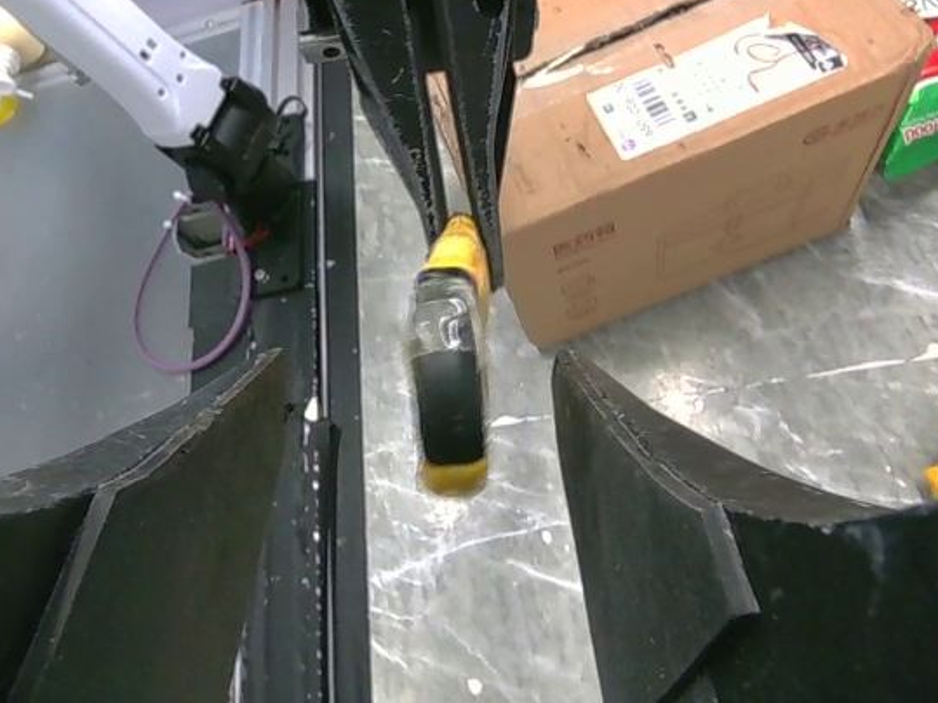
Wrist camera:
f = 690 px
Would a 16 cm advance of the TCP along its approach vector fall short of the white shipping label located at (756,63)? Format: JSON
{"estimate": true}
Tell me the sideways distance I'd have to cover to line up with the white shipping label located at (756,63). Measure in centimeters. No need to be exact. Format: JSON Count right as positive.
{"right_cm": 18}
